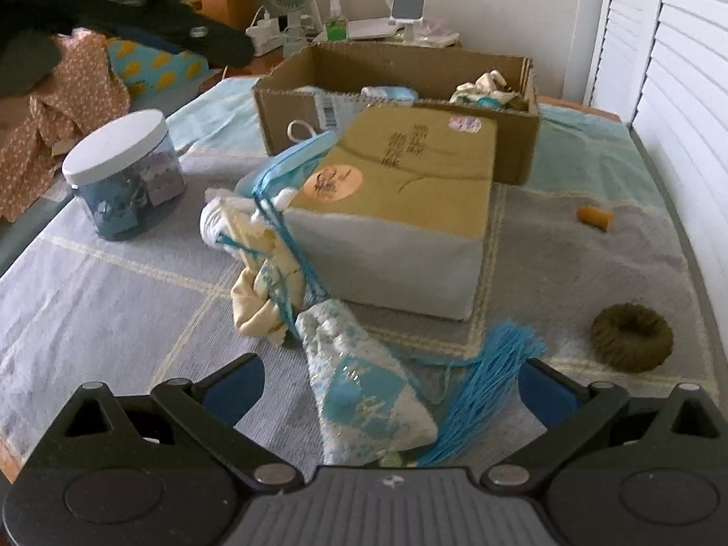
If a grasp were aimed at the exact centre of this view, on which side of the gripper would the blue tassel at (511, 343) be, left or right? right
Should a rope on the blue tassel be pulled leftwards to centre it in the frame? yes
